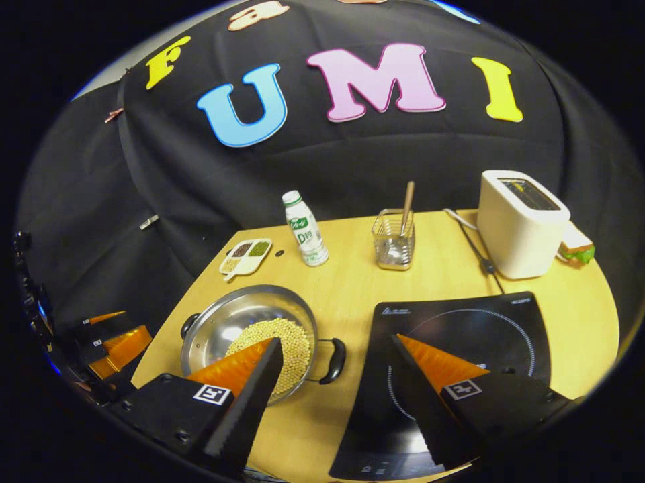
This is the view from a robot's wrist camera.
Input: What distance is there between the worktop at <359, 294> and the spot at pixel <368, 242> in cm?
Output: Approximately 18.3 cm.
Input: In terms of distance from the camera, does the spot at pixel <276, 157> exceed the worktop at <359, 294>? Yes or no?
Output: Yes.
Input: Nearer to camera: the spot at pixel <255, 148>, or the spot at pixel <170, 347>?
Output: The spot at pixel <170, 347>.
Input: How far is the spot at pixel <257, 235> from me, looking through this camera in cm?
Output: Approximately 76.0 cm.
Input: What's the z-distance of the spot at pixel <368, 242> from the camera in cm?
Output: Approximately 55.1 cm.
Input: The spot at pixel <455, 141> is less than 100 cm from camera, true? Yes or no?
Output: Yes.
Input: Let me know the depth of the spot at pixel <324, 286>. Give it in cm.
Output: Approximately 46.5 cm.
